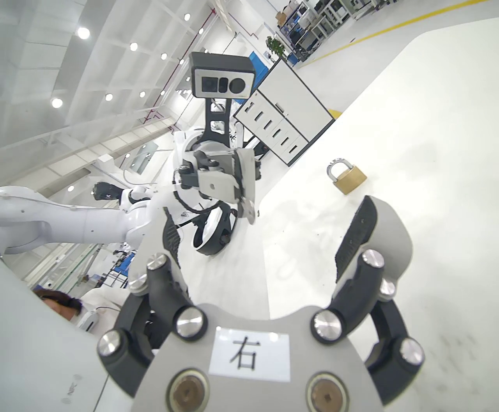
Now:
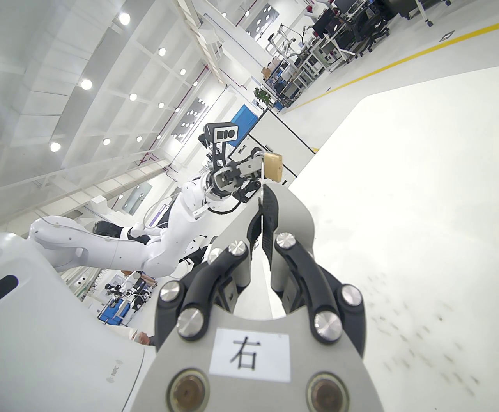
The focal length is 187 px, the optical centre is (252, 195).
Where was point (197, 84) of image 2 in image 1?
[202, 32]
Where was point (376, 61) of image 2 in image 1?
[411, 9]
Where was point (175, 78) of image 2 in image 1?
[179, 24]
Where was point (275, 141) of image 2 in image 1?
[286, 99]
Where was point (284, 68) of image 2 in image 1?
[301, 14]
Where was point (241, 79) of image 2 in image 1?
[252, 26]
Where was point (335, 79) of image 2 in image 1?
[361, 28]
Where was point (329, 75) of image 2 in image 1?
[354, 24]
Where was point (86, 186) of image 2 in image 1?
[92, 144]
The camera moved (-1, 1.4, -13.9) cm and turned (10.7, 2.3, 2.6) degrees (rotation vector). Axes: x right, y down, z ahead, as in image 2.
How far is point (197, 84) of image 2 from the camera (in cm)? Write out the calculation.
Same point in image 1: (202, 32)
Lens distortion: too large to triangulate
Estimated depth ≈ 589.8 cm
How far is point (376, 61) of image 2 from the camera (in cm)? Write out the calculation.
Same point in image 1: (411, 9)
Lens distortion: too large to triangulate
Estimated depth ≈ 284.1 cm
